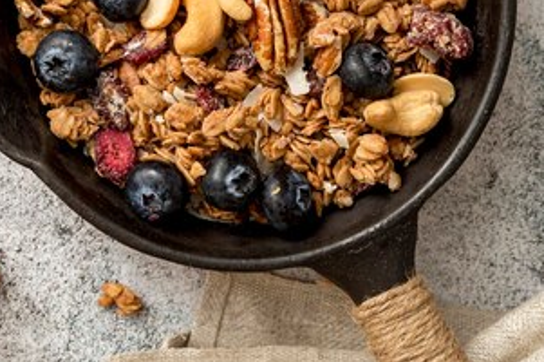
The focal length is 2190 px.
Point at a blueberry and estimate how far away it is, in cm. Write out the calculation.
Pixel: (288, 203)
Edge pixels: (277, 169), (300, 238)
Size in the image = sqrt((300 - 277)**2 + (238 - 169)**2) = 73 px
Physical size ~ 2.0 cm
Distance = focal length * physical size / size in the image = 2190 * 2.0 / 73 = 60.0 cm
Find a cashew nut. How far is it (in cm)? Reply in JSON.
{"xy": [199, 15], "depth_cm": 60.7}
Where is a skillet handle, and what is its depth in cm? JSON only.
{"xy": [385, 299], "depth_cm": 59.7}
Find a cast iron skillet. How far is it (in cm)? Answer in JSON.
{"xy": [353, 230], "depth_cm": 59.9}
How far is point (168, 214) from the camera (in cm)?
60.0
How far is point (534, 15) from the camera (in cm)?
65.2
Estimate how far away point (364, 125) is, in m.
0.61
